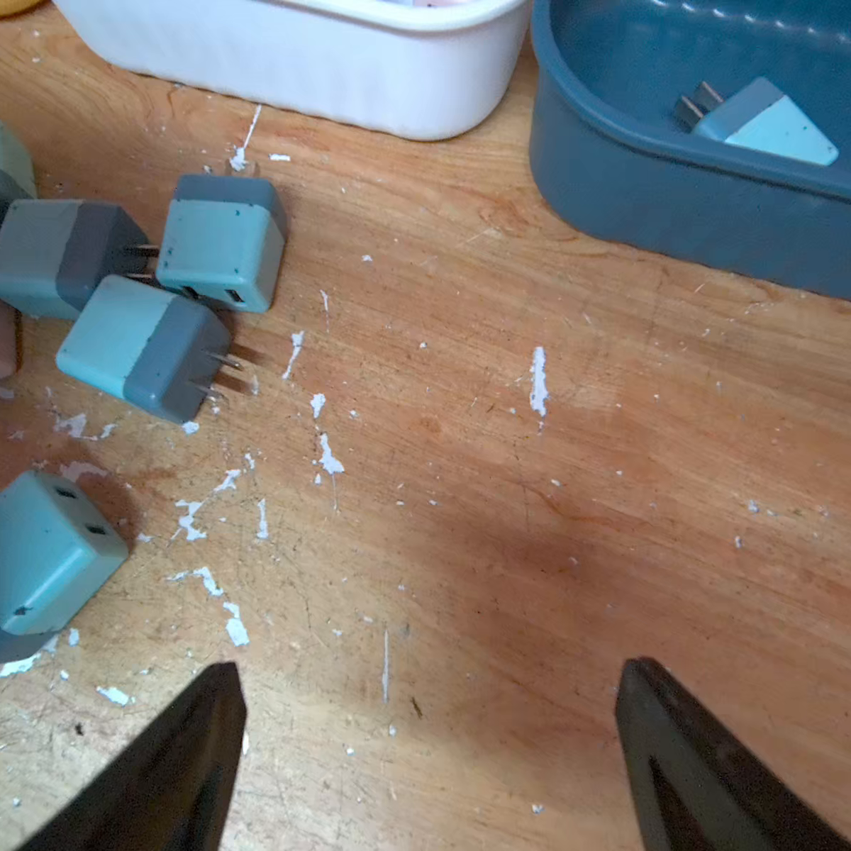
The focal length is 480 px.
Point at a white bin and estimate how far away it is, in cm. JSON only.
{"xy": [293, 67], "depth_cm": 20.6}
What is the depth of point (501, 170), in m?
0.229
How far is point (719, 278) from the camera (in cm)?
21.2
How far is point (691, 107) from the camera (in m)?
0.223
